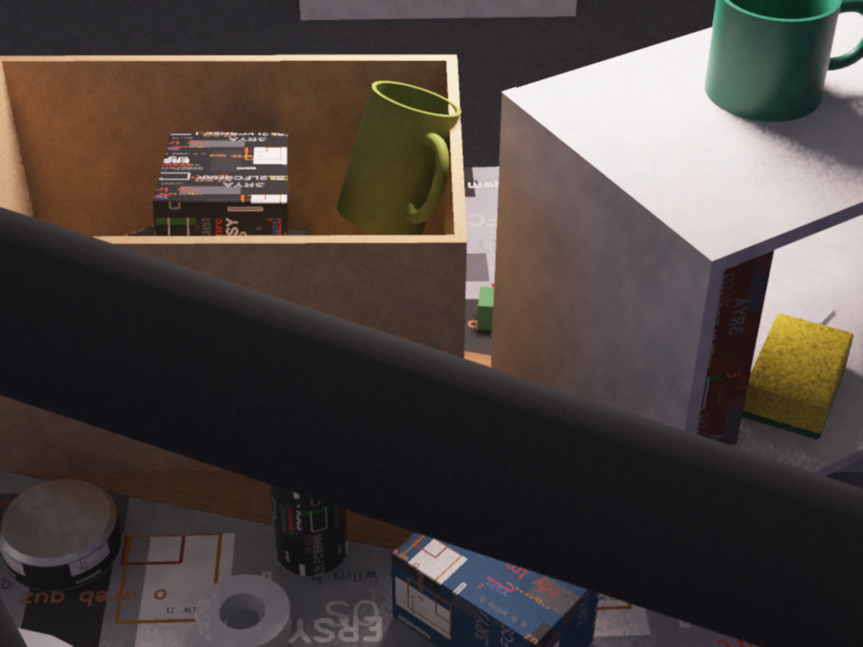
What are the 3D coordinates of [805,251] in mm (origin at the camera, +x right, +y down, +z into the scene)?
(345, -67, 1326)

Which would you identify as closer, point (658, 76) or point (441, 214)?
point (658, 76)

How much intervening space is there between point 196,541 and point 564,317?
1.050ft

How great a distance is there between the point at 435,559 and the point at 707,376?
0.853 ft

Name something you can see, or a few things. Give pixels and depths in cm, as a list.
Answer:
- sponge (797, 376): 113.6 cm
- mug (398, 160): 108.5 cm

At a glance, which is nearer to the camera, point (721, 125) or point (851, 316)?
point (721, 125)

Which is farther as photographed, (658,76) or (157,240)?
(658,76)

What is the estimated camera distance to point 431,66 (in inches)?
46.47

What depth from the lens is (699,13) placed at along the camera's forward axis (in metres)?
3.366

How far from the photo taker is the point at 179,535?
3.511ft

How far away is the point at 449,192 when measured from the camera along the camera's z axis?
3.628ft

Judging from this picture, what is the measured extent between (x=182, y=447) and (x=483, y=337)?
28.01 inches

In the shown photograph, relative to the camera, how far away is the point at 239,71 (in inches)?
46.50

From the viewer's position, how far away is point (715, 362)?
1065 millimetres

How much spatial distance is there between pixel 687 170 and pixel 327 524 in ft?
1.138

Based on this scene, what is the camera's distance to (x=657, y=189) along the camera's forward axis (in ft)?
3.094

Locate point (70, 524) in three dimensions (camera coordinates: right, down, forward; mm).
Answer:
(-259, 144, 1031)

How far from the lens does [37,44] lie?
3.235 meters
